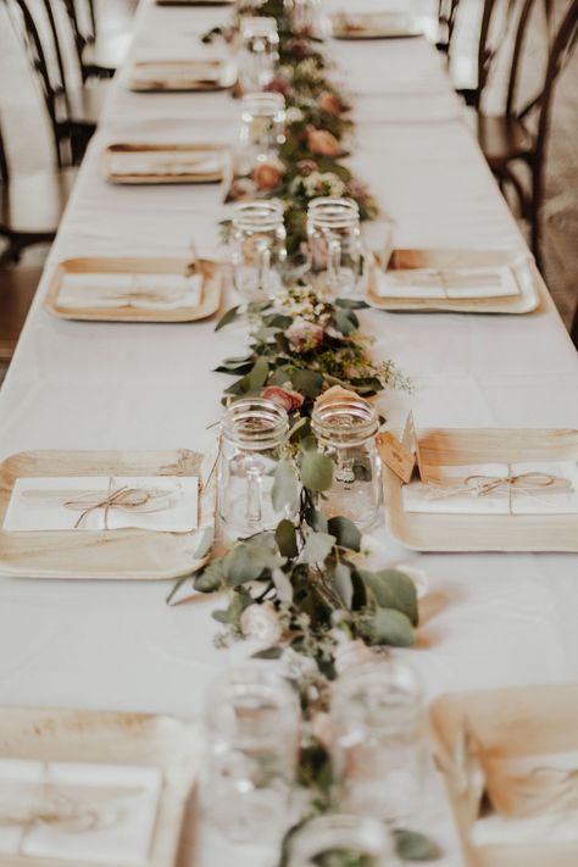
Which object is physically larger, the clear mason jar located at (250, 754) or the twine bow located at (118, 501)? Tell me briefly. -> In real life, the clear mason jar.
Jaw opening for the mason jar rim located at (255, 423), in feet? Tell me briefly. -> It measures about 0.2 ft.
Determine whether the square bamboo plate located at (137, 266) or the eucalyptus leaf located at (393, 592) is closer to the camera. Tell me briefly. -> That would be the eucalyptus leaf.
Looking at this photo, is the twine bow located at (118, 501) or the clear mason jar located at (250, 754) farther from where the picture was taken? Tell me briefly. -> The twine bow lies farther out.
Check the length of the eucalyptus leaf located at (393, 592). Answer in feet. Tell me briefly. -> Estimated 0.2 ft.
closer to camera: the mason jar rim located at (255, 423) or the linen napkin located at (131, 290)? Tell me briefly. -> The mason jar rim, by the look of it.
